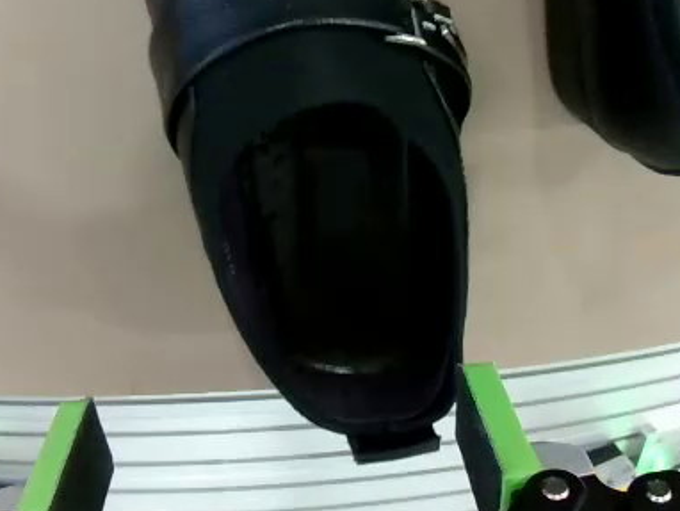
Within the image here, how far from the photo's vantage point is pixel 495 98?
0.796ft

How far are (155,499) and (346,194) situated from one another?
1.352 ft

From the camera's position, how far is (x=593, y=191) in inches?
10.57

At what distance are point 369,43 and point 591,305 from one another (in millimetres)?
206

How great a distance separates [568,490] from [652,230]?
0.721 feet

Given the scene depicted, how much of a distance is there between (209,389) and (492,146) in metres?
0.158

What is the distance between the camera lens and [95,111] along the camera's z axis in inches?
8.56

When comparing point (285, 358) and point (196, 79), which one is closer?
point (196, 79)

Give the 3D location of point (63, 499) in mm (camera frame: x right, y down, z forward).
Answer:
(-51, 47, 110)

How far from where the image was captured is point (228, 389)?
27.8 cm

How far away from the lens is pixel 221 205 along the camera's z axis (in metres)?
0.141

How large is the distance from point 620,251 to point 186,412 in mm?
313

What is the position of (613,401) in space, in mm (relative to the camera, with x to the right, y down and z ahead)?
(236, 126, 517)

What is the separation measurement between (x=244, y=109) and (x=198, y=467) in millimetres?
405

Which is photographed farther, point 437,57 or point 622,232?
point 622,232

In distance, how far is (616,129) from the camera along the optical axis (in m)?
0.206

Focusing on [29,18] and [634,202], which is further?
[634,202]

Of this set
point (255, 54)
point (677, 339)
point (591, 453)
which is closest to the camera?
point (255, 54)

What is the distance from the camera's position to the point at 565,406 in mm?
509

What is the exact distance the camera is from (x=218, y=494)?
492 mm

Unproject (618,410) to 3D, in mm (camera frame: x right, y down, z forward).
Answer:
(245, 136, 523)

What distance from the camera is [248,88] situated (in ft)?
0.430

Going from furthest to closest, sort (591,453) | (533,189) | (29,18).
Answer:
(591,453) > (533,189) > (29,18)
